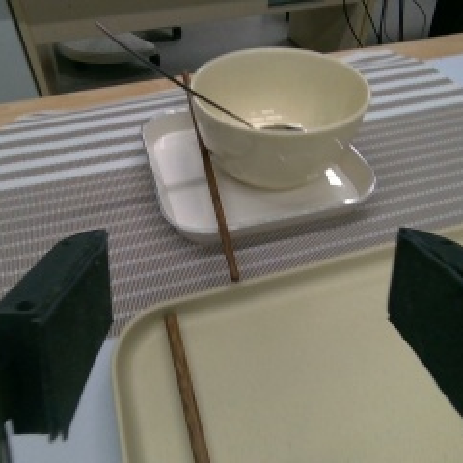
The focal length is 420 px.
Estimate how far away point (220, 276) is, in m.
0.255
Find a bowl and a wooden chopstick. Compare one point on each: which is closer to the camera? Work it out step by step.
Bowl: pixel (282, 85), depth ≈ 32.9 cm
Wooden chopstick: pixel (236, 274), depth ≈ 23.1 cm
Depths: 23.1 < 32.9
Answer: wooden chopstick
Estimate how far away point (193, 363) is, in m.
0.212
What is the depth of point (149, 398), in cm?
20.1
